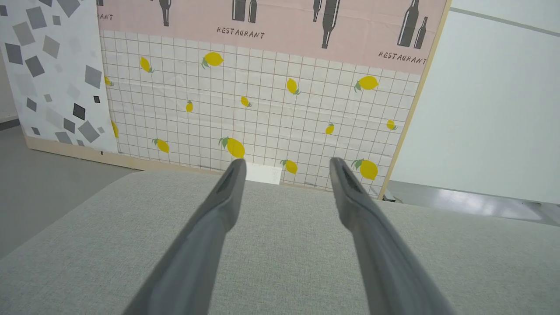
(1) depth of the spot at pixel x=407, y=115
[A] 117.1 cm [B] 82.2 cm [C] 57.8 cm
Solution: [B]
(2) i need the depth for the spot at pixel x=511, y=72
[A] 24.5 cm [B] 166.2 cm [C] 46.4 cm [D] 87.8 cm
Solution: [D]
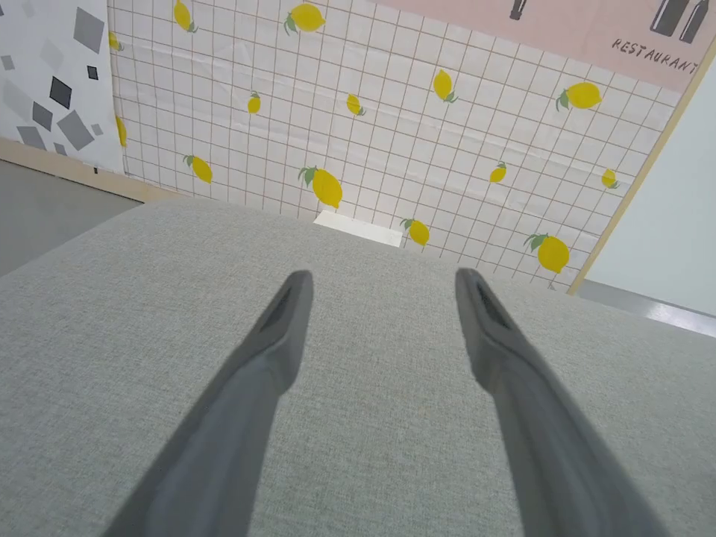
(3) depth of the spot at pixel x=265, y=393
[A] 2.0 cm [B] 7.7 cm [C] 3.9 cm
Solution: [B]
(4) i need the depth for the spot at pixel x=642, y=67
[A] 66.0 cm [B] 45.6 cm
Solution: [A]
